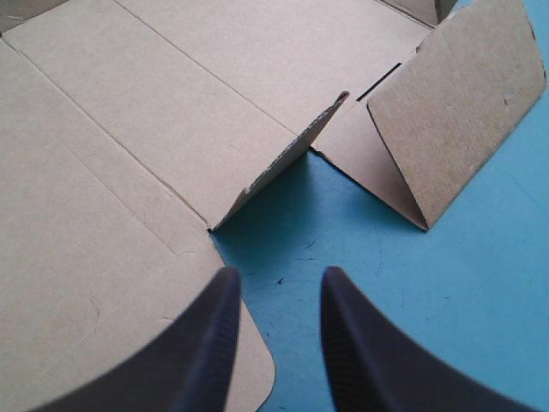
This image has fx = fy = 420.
| foreground pick, the spot at [75, 334] vs the spot at [117, 139] | The spot at [75, 334]. |
| camera depth of the spot at [20, 186] | 301 mm. |
| the spot at [73, 299] to the spot at [117, 139] straight line | 121 mm. |
| the spot at [20, 186] ↔ the spot at [483, 270] distance | 318 mm. |
